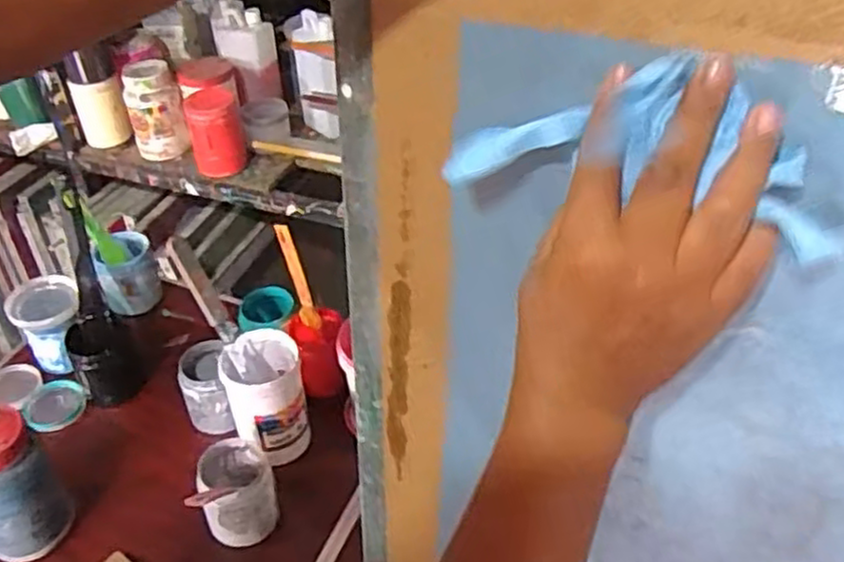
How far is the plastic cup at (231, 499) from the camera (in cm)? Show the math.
Edges: (233, 437), (233, 548)
True size ~ 12.9 cm
Size in the image = 548 - 437 = 111 px
Focal length ~ 740 px
Distance from the camera = focal length * true size / size in the image = 740 * 12.9 / 111 = 86.0 cm
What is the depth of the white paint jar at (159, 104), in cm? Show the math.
Edges: (142, 60), (169, 160)
True size ~ 19.2 cm
Size in the image = sqrt((169 - 142)**2 + (160 - 60)**2) = 104 px
Distance from the camera = focal length * true size / size in the image = 740 * 19.2 / 104 = 136.6 cm
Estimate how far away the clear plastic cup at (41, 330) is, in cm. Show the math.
Edges: (52, 274), (52, 375)
True size ~ 14.5 cm
Size in the image = 375 - 274 = 101 px
Distance from the camera = focal length * true size / size in the image = 740 * 14.5 / 101 = 106.2 cm
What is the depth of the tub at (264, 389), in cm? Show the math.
Edges: (253, 330), (274, 466)
True size ~ 17.2 cm
Size in the image = sqrt((274 - 253)**2 + (466 - 330)**2) = 138 px
Distance from the camera = focal length * true size / size in the image = 740 * 17.2 / 138 = 92.2 cm
